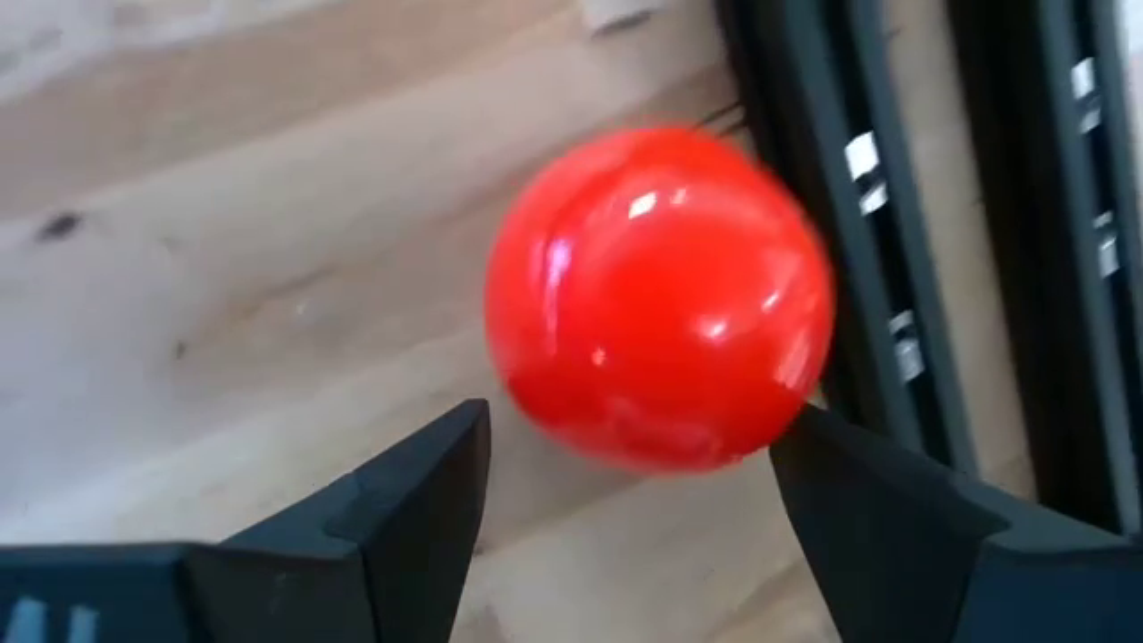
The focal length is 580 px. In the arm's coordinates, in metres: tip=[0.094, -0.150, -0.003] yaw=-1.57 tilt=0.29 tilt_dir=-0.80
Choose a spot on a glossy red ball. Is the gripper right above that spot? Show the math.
Glossy red ball: pixel (659, 295)
Spot straight below the gripper: (637, 424)
Gap right in the image ≈ -0.005 m (measured parallel to the ground, though from here the point appears right of the landing spot)
Gap up in the image ≈ 0.027 m
Image right, in the arm's axes = (cos(yaw), sin(yaw)) = (cos(-1.57), sin(-1.57)) = (0.001, -1.000)
Image up, in the arm's axes = (-sin(yaw), cos(yaw)) = (1.000, 0.001)
Move = gap right × image right + gap up × image up = -0.005 × (0.001, -1.000) + 0.027 × (1.000, 0.001) = (0.027, 0.005) m
Target = tip + move = (0.094, -0.150) + (0.027, 0.005) = (0.121, -0.145) m
Length of the move = √(0.027² + 0.005²) = 0.027 m
Lined up (within 0.02 m)? 0.027 ≥ 0.02, so no
